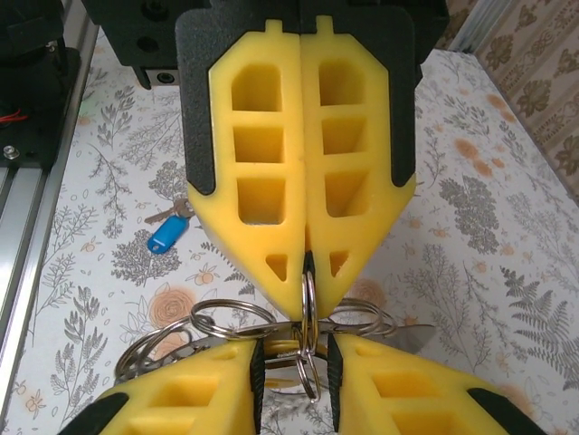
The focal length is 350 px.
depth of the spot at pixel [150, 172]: 40 centimetres
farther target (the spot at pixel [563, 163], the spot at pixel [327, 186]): the spot at pixel [563, 163]
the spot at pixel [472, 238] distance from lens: 45 centimetres
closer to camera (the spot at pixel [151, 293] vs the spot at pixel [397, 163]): the spot at pixel [397, 163]
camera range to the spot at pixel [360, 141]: 8 centimetres
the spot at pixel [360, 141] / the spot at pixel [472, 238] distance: 43 centimetres
